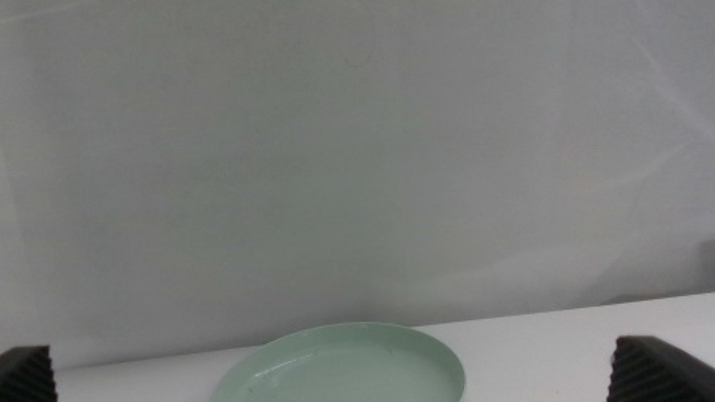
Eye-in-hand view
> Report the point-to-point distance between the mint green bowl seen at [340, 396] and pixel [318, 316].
Straight line: 124 millimeters.
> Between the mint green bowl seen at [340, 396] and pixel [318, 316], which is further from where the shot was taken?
Pixel [318, 316] is further.
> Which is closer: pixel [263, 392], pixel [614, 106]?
Going with pixel [263, 392].
